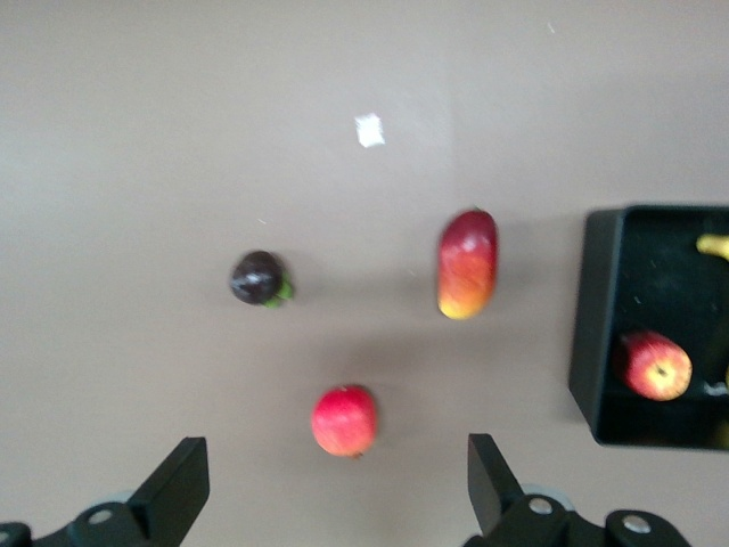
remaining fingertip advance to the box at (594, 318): 30 cm
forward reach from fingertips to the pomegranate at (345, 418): 32 cm
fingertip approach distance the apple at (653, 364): 29 cm
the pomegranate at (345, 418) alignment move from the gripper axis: 2 cm to the left, 12 cm down
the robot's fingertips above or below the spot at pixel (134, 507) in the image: above
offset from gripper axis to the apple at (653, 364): 31 cm to the right, 5 cm down
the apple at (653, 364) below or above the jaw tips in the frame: above
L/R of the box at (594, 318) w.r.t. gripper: right
